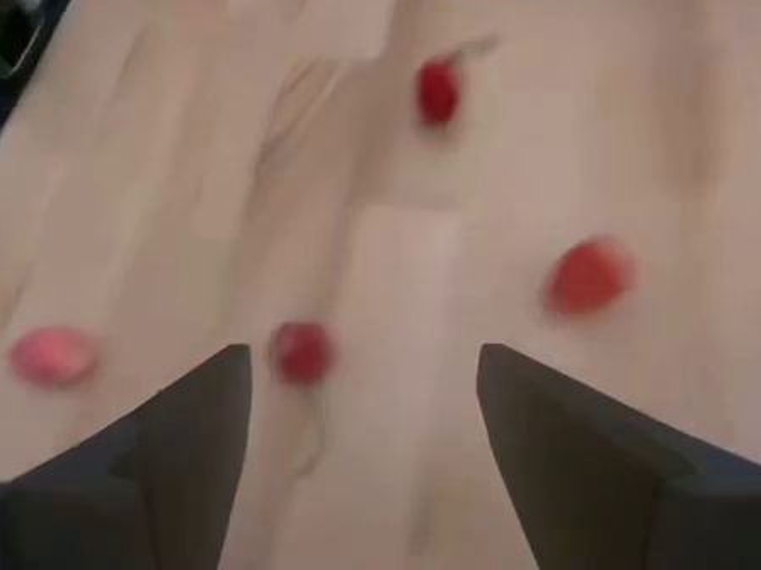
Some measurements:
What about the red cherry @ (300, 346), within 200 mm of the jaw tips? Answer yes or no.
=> Yes.
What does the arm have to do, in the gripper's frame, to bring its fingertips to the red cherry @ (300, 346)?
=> Left by 18 mm, then down by 42 mm, then forward by 83 mm.
